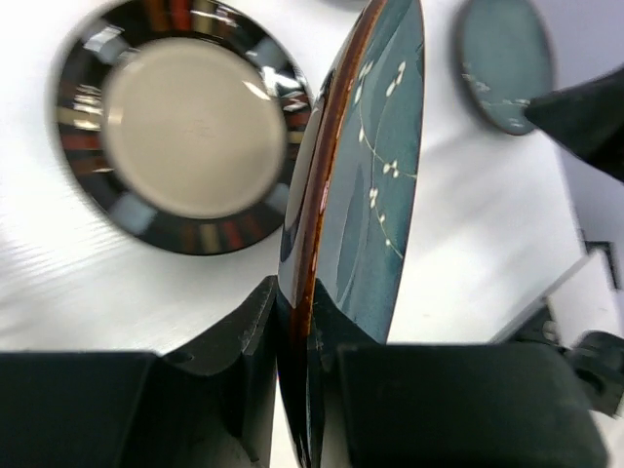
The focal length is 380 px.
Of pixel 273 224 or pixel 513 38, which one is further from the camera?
pixel 513 38

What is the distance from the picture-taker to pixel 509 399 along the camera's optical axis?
1.21 inches

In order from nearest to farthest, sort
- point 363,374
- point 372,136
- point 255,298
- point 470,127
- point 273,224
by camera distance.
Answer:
1. point 363,374
2. point 255,298
3. point 372,136
4. point 273,224
5. point 470,127

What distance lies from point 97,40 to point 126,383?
1.097 ft

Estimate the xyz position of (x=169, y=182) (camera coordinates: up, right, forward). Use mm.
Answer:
(48, -117, 321)

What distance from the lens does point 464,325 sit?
50.6cm

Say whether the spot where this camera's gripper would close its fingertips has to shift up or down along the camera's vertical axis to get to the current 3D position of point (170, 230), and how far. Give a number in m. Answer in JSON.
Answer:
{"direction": "up", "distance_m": 0.025}

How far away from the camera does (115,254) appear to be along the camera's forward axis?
12.17 inches

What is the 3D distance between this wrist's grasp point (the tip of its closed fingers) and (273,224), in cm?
20.8

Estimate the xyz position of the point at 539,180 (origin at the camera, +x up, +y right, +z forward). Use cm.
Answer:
(9.3, 36.6, 59.5)

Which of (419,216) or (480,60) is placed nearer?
(419,216)

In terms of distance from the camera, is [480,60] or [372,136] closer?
[372,136]

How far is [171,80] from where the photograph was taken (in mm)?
324

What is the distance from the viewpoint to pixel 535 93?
0.570 metres

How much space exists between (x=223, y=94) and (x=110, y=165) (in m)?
0.119

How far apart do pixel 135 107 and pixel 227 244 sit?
13.5 cm

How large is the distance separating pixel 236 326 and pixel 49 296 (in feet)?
0.870

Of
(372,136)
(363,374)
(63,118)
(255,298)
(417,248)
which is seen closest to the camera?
(363,374)

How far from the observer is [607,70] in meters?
0.567

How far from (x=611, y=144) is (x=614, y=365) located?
0.933ft

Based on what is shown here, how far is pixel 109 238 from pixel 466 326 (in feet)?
1.442

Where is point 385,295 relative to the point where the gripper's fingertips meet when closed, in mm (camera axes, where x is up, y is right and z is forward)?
(-19, 55, 93)

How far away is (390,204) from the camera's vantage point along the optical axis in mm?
224

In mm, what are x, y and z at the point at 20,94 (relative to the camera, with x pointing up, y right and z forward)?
(109, -214, 281)

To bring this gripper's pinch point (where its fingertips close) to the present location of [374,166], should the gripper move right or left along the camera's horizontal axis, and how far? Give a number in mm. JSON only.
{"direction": "right", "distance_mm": 39}

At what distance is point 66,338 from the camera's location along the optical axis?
0.957 ft

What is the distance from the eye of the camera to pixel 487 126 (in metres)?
0.537
